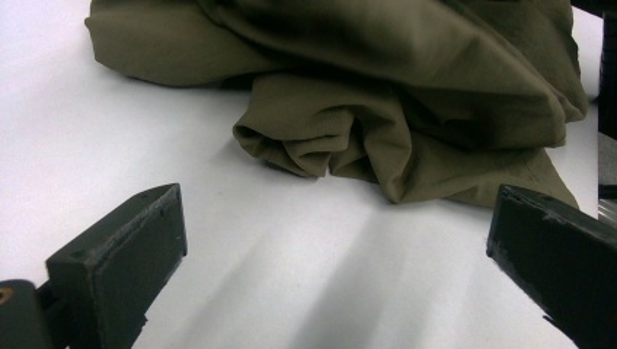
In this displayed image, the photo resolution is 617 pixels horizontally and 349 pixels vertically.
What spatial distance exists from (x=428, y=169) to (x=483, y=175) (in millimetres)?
29

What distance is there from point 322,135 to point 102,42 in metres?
0.129

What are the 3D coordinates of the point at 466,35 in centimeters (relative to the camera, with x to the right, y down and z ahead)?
(6.4, -5.6, 12.7)

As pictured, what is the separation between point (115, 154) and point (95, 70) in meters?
0.063

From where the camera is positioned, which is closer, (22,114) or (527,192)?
(527,192)

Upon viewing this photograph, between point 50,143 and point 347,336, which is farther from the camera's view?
point 50,143

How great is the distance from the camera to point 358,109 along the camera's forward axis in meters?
0.146

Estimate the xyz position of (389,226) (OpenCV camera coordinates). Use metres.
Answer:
(0.040, 0.025, 0.156)

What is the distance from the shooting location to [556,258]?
0.069m

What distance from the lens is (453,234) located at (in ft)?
0.528

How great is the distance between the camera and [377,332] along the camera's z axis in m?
0.126

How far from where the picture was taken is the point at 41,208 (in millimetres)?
127

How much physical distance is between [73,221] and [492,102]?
7.60 inches

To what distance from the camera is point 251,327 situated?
11.8 centimetres

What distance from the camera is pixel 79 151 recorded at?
0.473 feet

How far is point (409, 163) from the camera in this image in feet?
0.571

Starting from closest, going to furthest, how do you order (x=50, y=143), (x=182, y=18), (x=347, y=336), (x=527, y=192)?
(x=527, y=192) < (x=347, y=336) < (x=50, y=143) < (x=182, y=18)
